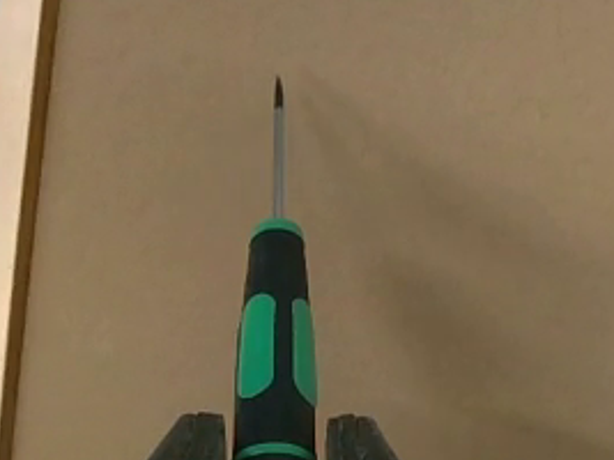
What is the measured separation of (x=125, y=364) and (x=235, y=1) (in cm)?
9.9

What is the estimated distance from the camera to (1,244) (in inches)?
10.01

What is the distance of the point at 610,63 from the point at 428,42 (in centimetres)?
4.0

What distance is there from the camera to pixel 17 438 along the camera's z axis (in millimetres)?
259

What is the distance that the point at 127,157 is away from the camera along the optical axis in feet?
0.788

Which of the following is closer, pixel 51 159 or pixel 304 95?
pixel 304 95

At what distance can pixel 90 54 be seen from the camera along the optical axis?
0.797 ft

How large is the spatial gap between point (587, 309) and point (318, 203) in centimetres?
6.7

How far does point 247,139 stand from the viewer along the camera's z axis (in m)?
0.226

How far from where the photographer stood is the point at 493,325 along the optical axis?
0.202 metres

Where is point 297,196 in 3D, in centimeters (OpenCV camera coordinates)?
(-0.2, -0.8, 22.1)

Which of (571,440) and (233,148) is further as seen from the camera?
(233,148)

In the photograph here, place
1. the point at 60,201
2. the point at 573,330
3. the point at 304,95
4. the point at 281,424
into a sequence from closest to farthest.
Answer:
the point at 281,424 < the point at 573,330 < the point at 304,95 < the point at 60,201

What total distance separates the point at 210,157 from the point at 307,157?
0.027 meters

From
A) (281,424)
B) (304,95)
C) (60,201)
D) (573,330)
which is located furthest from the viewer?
(60,201)

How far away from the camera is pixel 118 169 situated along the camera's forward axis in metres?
0.241

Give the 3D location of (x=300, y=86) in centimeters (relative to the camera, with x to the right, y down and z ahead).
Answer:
(-0.2, -3.4, 22.0)

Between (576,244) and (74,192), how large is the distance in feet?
0.434

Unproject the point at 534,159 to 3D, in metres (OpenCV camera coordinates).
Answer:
(0.050, -0.015, 0.198)

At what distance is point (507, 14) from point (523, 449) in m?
0.096

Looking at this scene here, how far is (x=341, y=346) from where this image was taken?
0.712 feet

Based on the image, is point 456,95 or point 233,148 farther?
point 233,148

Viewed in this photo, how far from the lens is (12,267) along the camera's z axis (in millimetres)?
252
